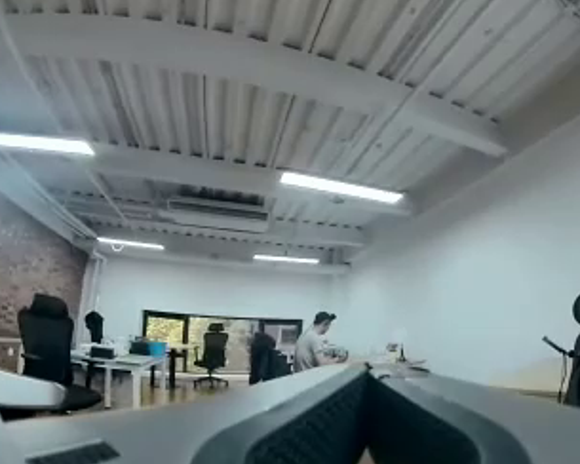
range to the spot at pixel (529,78) (m):
1.56
estimated 3D distance, the spot at pixel (229,27) to the spot at pixel (506,303) (m):
3.13
measured depth of the spot at pixel (388,303) (m):
4.13
farther one between the spot at pixel (229,27) and the spot at pixel (506,303):
spot at pixel (506,303)
